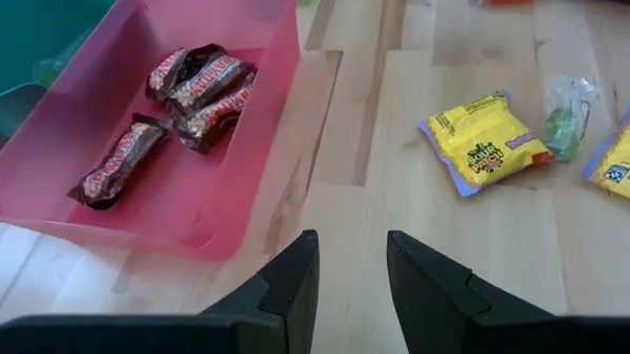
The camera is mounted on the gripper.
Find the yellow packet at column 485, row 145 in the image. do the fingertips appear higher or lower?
lower
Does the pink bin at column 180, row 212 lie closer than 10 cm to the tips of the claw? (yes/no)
no
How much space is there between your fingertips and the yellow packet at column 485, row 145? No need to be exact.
18 cm
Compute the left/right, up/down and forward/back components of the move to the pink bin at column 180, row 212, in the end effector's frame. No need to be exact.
left by 13 cm, down by 6 cm, forward by 16 cm
